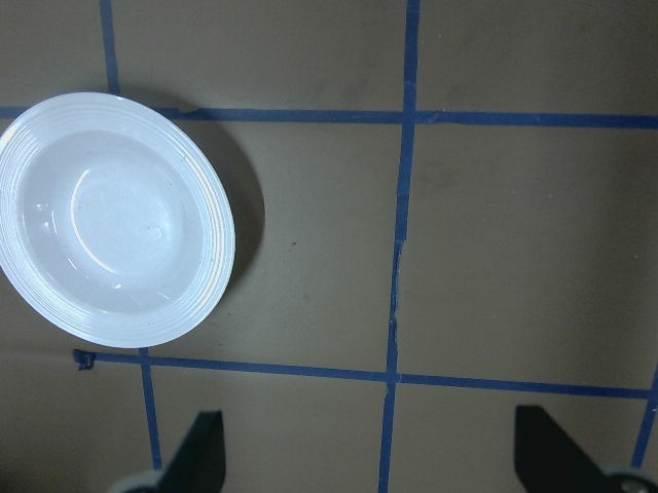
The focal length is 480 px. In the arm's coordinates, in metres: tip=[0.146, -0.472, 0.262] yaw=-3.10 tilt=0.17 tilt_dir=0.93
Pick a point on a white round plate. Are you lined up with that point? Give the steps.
White round plate: at (117, 235)
Going straight down, the gripper lands at: (378, 238)
Gap right in the picture ~ -0.237 m
Gap up in the picture ~ 0.004 m
Picture right, in the arm's axes = (cos(yaw), sin(yaw)) = (cos(-3.10), sin(-3.10)) = (-0.999, -0.042)
Picture up, in the arm's axes = (-sin(yaw), cos(yaw)) = (0.042, -0.999)
Move = gap right * picture right + gap up * picture up = -0.237 * (-0.999, -0.042) + 0.004 * (0.042, -0.999) = (0.237, 0.006) m
New position = tip + move = (0.146, -0.472) + (0.237, 0.006) = (0.383, -0.466) m
Length of the move = sqrt(0.237**2 + 0.006**2) = 0.237 m
Lined up (within 0.02 m)? 0.237 >= 0.02, so no
